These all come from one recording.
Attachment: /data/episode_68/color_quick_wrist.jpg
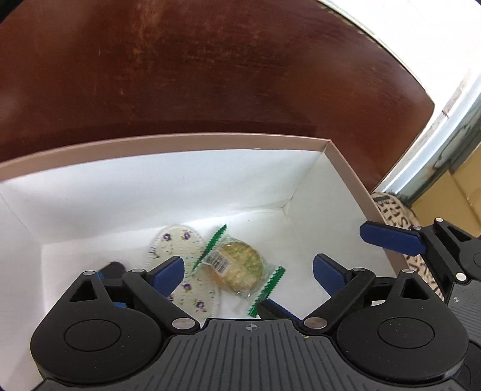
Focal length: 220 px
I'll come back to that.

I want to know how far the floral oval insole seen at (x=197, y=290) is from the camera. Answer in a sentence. The distance from the camera to the floral oval insole seen at (x=197, y=290) is 19.2 centimetres.
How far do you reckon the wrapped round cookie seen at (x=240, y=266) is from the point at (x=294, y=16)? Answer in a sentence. The wrapped round cookie seen at (x=240, y=266) and the point at (x=294, y=16) are 20.6 centimetres apart.
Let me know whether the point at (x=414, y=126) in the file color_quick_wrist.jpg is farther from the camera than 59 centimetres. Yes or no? No
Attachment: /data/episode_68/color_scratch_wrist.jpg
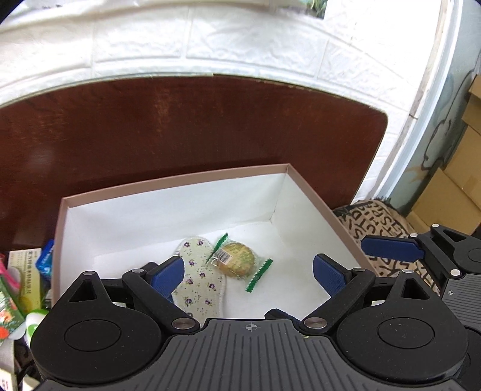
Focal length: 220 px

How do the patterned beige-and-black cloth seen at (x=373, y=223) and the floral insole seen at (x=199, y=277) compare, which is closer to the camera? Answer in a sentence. Comparing the patterned beige-and-black cloth seen at (x=373, y=223) and the floral insole seen at (x=199, y=277), the smaller distance from the camera belongs to the floral insole.
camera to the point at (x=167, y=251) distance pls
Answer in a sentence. The point at (x=167, y=251) sits 30.0 centimetres from the camera.
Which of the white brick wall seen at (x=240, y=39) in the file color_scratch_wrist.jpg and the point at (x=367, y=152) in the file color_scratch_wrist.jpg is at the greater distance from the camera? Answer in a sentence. Of the white brick wall seen at (x=240, y=39) in the file color_scratch_wrist.jpg and the point at (x=367, y=152) in the file color_scratch_wrist.jpg, the one farther from the camera is the point at (x=367, y=152) in the file color_scratch_wrist.jpg.
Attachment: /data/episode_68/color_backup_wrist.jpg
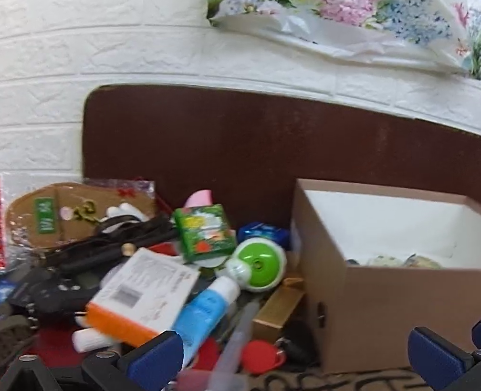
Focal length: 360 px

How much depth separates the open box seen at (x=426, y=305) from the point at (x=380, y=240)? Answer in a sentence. The point at (x=380, y=240) is more remote from the camera than the open box seen at (x=426, y=305) by 26.3 centimetres.
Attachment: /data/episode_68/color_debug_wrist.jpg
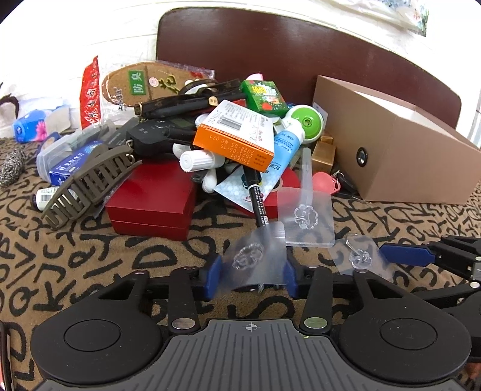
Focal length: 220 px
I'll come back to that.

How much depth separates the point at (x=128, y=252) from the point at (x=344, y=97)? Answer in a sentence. The depth gap between the point at (x=128, y=252) and the farther point at (x=344, y=97) is 13.7 centimetres.
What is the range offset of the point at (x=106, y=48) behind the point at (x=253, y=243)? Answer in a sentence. Compared with the point at (x=253, y=243), the point at (x=106, y=48) is farther from the lens by 17.5 centimetres.
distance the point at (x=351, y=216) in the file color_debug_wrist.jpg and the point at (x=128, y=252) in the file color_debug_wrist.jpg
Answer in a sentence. Taking depth into account, the point at (x=351, y=216) in the file color_debug_wrist.jpg and the point at (x=128, y=252) in the file color_debug_wrist.jpg are 22.4 centimetres apart.
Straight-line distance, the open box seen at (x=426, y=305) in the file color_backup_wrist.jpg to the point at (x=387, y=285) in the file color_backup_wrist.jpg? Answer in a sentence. As the crow flies, the open box seen at (x=426, y=305) in the file color_backup_wrist.jpg to the point at (x=387, y=285) in the file color_backup_wrist.jpg is 5.0 centimetres.
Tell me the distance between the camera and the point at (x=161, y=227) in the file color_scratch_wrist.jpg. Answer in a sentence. From the lens, the point at (x=161, y=227) in the file color_scratch_wrist.jpg is about 28.8 centimetres away.
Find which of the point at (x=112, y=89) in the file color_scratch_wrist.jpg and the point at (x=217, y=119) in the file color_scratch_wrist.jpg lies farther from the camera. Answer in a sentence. Of the pair the point at (x=112, y=89) in the file color_scratch_wrist.jpg and the point at (x=217, y=119) in the file color_scratch_wrist.jpg, the one farther out is the point at (x=217, y=119) in the file color_scratch_wrist.jpg.
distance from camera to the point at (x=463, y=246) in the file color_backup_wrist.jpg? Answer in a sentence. Looking through the camera, the point at (x=463, y=246) in the file color_backup_wrist.jpg is about 50.9 centimetres away.
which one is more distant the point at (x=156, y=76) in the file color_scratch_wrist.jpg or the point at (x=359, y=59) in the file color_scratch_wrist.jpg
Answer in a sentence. Between the point at (x=156, y=76) in the file color_scratch_wrist.jpg and the point at (x=359, y=59) in the file color_scratch_wrist.jpg, the one lying at greater depth is the point at (x=359, y=59) in the file color_scratch_wrist.jpg.
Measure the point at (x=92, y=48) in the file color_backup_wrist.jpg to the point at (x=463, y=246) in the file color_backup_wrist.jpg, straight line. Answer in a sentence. From the point at (x=92, y=48) in the file color_backup_wrist.jpg to the point at (x=463, y=246) in the file color_backup_wrist.jpg it is 67.7 centimetres.
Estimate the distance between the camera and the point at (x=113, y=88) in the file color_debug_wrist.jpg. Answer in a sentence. From the look of it, the point at (x=113, y=88) in the file color_debug_wrist.jpg is 21.5 centimetres from the camera.
